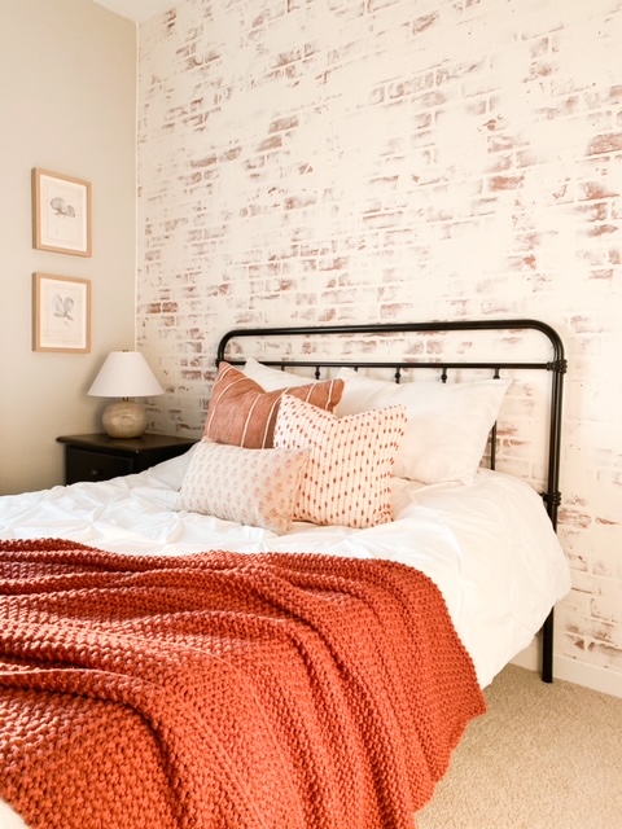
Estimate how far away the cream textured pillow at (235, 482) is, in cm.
173.2
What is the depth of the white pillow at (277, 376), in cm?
247.3
